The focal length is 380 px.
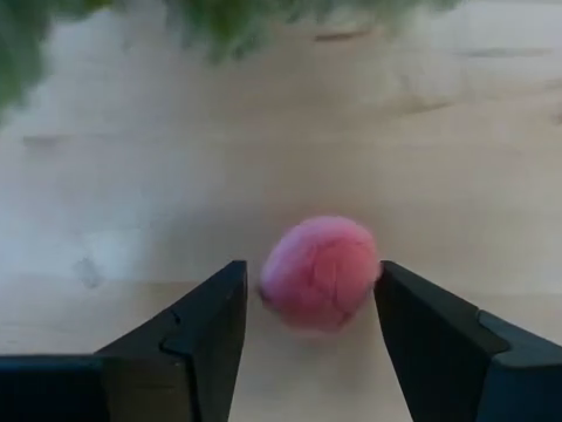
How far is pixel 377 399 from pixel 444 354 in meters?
0.060

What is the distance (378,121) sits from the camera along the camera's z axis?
117mm

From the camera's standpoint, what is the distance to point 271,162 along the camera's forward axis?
11.9 cm

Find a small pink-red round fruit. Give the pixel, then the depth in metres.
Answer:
(320, 272), 0.103 metres

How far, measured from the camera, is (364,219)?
118 millimetres

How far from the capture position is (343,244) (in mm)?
104

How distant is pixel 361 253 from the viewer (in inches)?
4.13

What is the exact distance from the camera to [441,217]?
11.7 cm

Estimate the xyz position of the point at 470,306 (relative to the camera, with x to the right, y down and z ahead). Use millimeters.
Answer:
(38, 19, 76)

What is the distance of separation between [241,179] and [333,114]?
0.035m

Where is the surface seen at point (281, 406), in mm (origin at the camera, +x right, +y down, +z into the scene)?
(0, 63, 121)

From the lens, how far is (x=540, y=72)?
0.373 feet

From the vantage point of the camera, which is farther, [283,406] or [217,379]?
[283,406]

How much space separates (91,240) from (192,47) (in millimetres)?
70

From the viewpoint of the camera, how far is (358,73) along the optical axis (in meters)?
0.116

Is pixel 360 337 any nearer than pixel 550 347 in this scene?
No

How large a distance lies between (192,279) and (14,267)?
0.197ft

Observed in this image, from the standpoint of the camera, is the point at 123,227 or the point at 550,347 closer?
the point at 550,347
